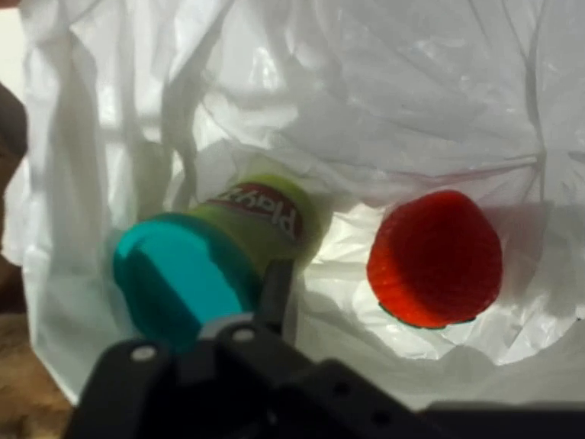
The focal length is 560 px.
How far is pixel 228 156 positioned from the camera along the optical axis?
0.200 m

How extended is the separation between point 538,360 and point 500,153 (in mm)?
82

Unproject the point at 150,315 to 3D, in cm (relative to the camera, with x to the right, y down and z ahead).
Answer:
(-4.0, 2.7, 16.5)

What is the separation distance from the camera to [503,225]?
199 millimetres

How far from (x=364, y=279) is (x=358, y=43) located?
0.290 feet

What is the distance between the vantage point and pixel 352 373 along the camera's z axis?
96 mm

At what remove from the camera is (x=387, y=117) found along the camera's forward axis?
0.185 metres

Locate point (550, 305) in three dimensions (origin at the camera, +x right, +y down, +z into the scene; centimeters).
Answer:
(9.7, 3.2, 20.3)

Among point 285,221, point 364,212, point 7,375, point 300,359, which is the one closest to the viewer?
point 300,359

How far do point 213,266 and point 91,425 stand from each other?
0.211 ft

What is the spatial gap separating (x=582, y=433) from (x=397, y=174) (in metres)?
0.117

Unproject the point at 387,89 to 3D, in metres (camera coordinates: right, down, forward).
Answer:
(0.031, -0.043, 0.182)

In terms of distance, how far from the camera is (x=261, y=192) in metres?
0.187

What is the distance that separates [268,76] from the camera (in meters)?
0.190

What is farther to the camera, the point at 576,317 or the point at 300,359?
the point at 576,317

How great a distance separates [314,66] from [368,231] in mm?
64

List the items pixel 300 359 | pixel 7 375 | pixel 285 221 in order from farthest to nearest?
1. pixel 285 221
2. pixel 7 375
3. pixel 300 359

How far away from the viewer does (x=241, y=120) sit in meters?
0.196

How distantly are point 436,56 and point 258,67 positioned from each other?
5.9 cm

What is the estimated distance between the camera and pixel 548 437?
0.087 m

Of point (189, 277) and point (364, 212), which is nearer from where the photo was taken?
point (189, 277)

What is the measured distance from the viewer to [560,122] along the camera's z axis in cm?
17.8

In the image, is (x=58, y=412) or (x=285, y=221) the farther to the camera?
(x=285, y=221)
